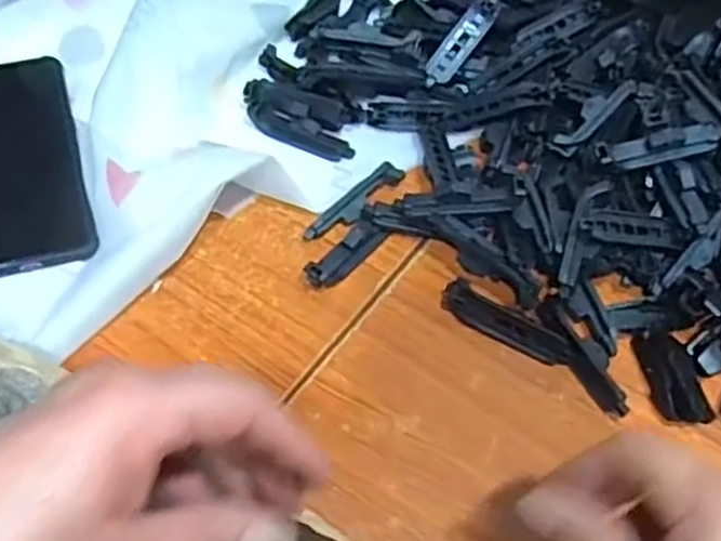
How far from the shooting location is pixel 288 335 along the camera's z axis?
421mm

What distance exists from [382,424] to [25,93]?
0.311 meters

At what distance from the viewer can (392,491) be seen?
375 millimetres

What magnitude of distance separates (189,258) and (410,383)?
0.147 metres

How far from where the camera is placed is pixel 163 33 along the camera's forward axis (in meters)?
0.481

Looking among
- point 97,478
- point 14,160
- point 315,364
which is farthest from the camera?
point 14,160

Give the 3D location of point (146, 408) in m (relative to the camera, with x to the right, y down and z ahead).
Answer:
(-0.064, 0.041, 0.228)

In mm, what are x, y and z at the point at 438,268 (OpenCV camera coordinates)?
(46, -1, 455)

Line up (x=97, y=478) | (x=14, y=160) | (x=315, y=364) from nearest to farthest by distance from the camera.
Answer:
(x=97, y=478)
(x=315, y=364)
(x=14, y=160)

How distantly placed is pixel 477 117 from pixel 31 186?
28.2 centimetres

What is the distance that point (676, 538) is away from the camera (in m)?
0.263

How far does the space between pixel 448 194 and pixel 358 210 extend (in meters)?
0.056

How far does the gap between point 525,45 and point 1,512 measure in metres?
0.429

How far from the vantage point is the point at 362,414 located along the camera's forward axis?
39.6 centimetres

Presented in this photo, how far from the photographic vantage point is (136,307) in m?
0.425

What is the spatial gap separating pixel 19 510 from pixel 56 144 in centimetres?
31.7

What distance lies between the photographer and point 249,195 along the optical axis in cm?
48.0

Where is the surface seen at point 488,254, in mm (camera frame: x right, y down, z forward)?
(72, -9, 435)

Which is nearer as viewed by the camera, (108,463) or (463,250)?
(108,463)

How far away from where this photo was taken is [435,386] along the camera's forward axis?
0.409m

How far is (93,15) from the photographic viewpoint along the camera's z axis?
0.520 m

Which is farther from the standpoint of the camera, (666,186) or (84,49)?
(84,49)

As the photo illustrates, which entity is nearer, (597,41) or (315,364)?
(315,364)
